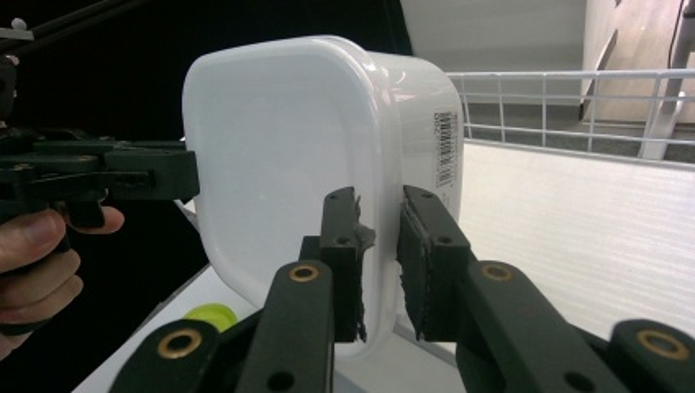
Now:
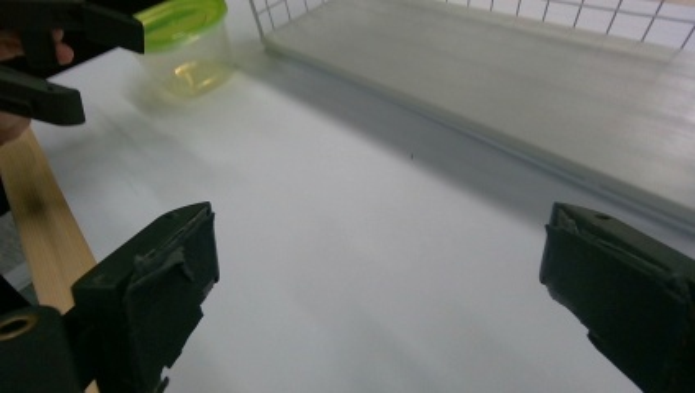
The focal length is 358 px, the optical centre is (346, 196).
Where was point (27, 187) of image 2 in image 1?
out of view
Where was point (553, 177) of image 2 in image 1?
out of view
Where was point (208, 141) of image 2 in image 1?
out of view
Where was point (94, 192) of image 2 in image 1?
out of view
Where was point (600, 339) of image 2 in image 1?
on the gripper
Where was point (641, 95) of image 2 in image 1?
out of view
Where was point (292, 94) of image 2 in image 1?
out of view
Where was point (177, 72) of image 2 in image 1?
out of view
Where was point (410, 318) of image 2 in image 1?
out of view
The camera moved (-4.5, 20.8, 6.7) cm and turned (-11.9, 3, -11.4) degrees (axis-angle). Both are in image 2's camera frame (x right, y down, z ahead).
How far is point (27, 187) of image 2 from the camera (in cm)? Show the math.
Same point in image 1: out of view, so can't triangulate
Depth ≈ 29.2 cm
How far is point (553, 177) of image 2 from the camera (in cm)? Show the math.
Same point in image 1: out of view, so can't triangulate
Depth ≈ 22.2 cm
